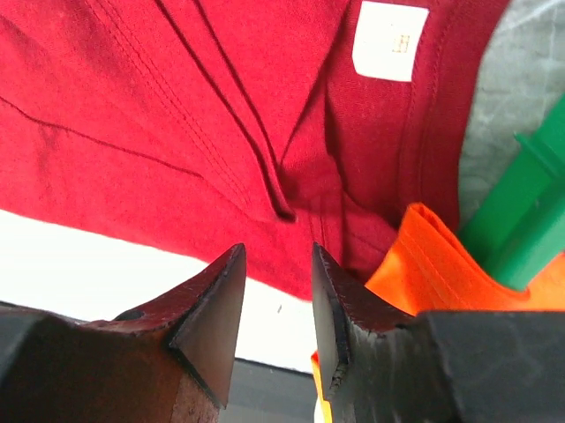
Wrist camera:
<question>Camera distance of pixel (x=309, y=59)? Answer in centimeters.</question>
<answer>14.1cm</answer>
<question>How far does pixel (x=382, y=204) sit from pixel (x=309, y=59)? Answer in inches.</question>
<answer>3.0in</answer>
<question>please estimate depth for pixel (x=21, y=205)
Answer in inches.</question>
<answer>8.7in</answer>
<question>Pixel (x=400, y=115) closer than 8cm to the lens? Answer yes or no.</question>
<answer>no</answer>
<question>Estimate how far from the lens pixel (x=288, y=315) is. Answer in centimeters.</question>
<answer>24.1cm</answer>
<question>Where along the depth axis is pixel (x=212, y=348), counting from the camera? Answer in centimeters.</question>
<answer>9.1cm</answer>
